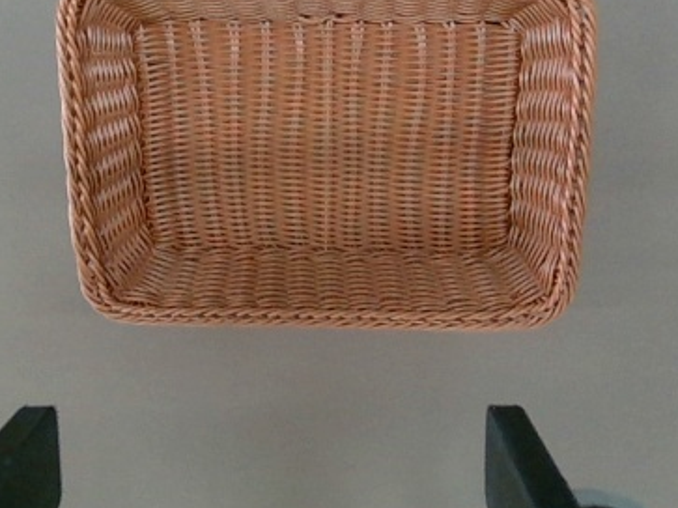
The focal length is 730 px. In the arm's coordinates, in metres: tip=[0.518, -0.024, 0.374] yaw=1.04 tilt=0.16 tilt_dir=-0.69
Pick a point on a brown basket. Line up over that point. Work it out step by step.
Brown basket: at (99, 142)
Where the gripper would land: (318, 106)
Gap right in the image ≈ -0.148 m
Gap up in the image ≈ -0.015 m
Image right, in the arm's axes = (cos(yaw), sin(yaw)) = (cos(1.04), sin(1.04)) = (0.506, 0.862)
Image up, in the arm's axes = (-sin(yaw), cos(yaw)) = (-0.862, 0.506)
Move = gap right × image right + gap up × image up = -0.148 × (0.506, 0.862) + (-0.015) × (-0.862, 0.506) = (-0.062, -0.135) m
New position = tip + move = (0.518, -0.024) + (-0.062, -0.135) = (0.456, -0.159) m
Length of the move = √((-0.062)² + (-0.135)²) = 0.149 m
Lined up before the move (within 0.02 m)? 0.149 ≥ 0.02, so no
